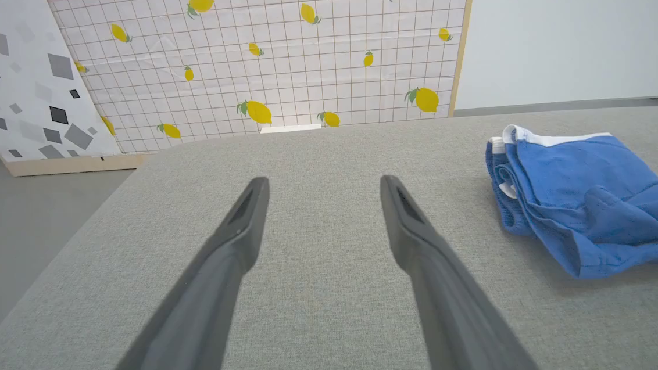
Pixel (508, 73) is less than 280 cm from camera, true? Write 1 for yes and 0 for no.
1

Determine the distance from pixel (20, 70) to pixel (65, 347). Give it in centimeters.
116.7 cm

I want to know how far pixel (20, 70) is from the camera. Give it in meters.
0.843 m

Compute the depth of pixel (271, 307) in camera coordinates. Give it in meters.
0.241 m

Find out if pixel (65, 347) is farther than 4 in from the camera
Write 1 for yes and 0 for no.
1

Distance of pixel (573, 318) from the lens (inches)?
8.7 in

